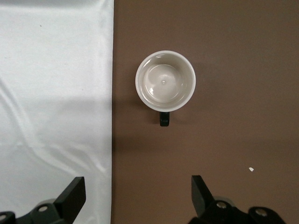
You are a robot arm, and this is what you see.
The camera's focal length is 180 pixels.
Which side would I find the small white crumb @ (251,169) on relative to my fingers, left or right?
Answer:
right
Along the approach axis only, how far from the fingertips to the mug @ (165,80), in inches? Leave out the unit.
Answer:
8.3
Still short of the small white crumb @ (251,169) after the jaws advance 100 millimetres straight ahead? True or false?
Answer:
True.
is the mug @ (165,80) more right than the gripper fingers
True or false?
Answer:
True.
